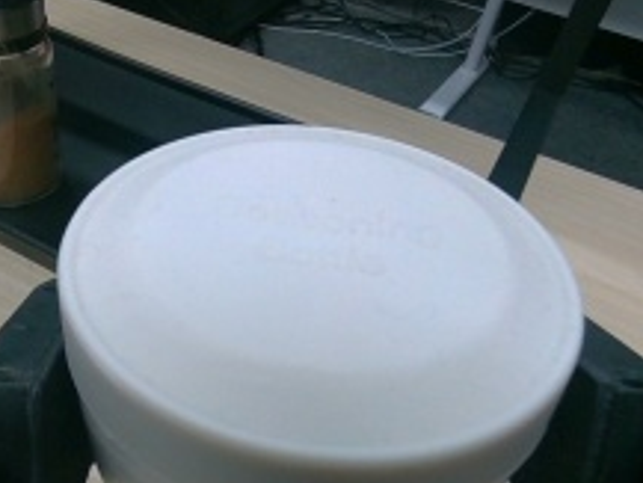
Distance of the white-lidded jar seen at column 318, row 362 from the lens? 2.5 inches from the camera.
Distance of the point at column 208, row 167 from the lens? 3.4 inches from the camera.
Distance of the point at column 294, row 137 from the lens? 3.7 inches from the camera.
Distance of the point at column 105, row 57 from the lens? 20.6 inches from the camera.
